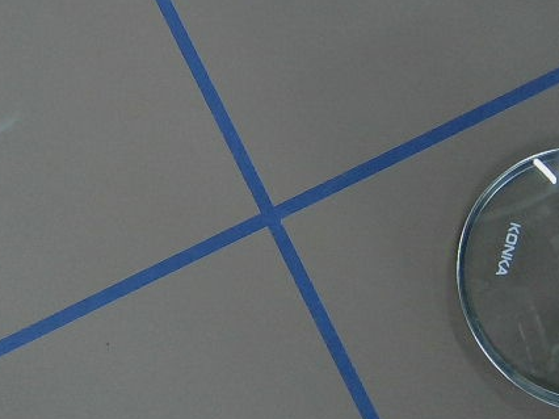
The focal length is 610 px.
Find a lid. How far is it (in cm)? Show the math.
Position in the image: (551, 285)
Endpoints: (543, 151), (543, 401)
Size in pixels = 401 − 151 = 250 px
Physical size ≈ 16.5 cm
Distance from the camera = focal length × physical size ÷ size in pixels = 610 × 16.5 ÷ 250 = 40.3 cm
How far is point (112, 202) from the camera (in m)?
0.427
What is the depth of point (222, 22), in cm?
44.0
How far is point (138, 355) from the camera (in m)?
0.414
